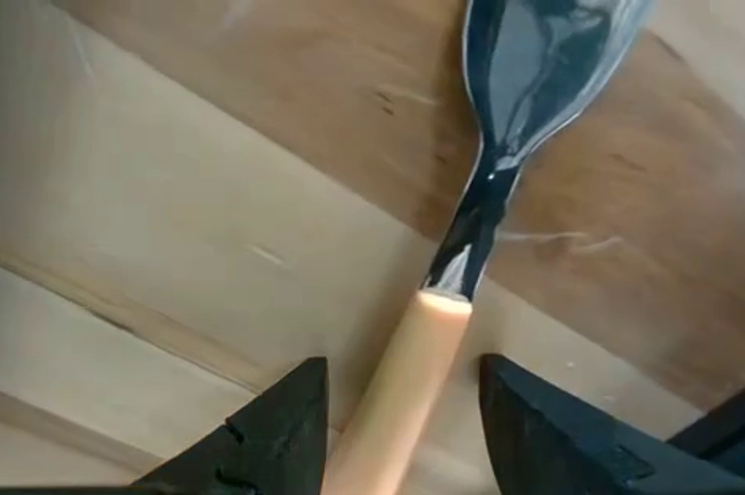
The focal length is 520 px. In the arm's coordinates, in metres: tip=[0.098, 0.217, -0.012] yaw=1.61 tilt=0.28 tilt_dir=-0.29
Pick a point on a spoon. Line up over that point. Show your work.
Spoon: pixel (545, 47)
Where the gripper would land: (411, 376)
Offset right in the picture ~ 0.014 m
Offset up in the picture ~ 0.063 m
Picture right, in the arm's axes = (cos(yaw), sin(yaw)) = (cos(1.61), sin(1.61)) = (-0.039, 0.999)
Picture up, in the arm's axes = (-sin(yaw), cos(yaw)) = (-0.999, -0.039)
Move = offset right * picture right + offset up * picture up = 0.014 * (-0.039, 0.999) + 0.063 * (-0.999, -0.039) = (-0.063, 0.012) m
Goal = tip + move = (0.098, 0.217) + (-0.063, 0.012) = (0.035, 0.229) m
Distance to move = sqrt((-0.063)**2 + 0.012**2) = 0.064 m
Lined up before moving (within 0.02 m)? 0.064 >= 0.02, so no
